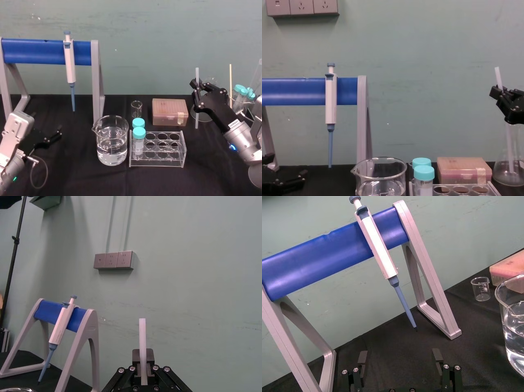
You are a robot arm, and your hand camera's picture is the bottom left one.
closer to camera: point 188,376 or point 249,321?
point 249,321
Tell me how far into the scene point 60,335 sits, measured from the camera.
445 mm
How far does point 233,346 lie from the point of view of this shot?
566 mm
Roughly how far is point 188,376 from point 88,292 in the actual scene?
711 mm
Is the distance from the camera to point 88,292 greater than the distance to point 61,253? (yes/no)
no
